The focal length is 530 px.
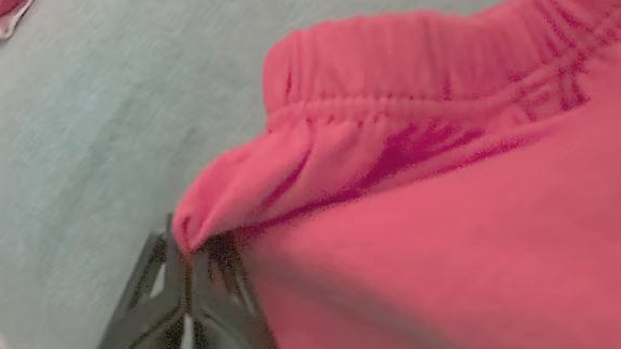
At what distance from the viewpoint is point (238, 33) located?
22.0cm

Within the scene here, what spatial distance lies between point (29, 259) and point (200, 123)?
10.8 cm

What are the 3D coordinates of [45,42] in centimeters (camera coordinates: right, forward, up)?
(-15.9, 29.6, 8.2)

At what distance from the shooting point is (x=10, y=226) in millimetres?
242

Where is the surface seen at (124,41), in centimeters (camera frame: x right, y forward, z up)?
(-9.2, 25.4, 6.8)

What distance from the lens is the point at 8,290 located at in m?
0.226

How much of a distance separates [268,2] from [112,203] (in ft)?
0.348

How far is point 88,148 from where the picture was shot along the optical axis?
0.767 ft

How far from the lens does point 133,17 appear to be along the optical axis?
0.860 ft

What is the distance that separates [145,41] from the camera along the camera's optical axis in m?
0.246

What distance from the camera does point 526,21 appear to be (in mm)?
143

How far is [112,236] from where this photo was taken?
0.205 meters

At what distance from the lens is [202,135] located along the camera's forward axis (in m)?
0.203

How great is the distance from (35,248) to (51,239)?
0.012m

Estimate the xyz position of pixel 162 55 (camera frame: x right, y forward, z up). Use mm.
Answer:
(-67, 236, 55)
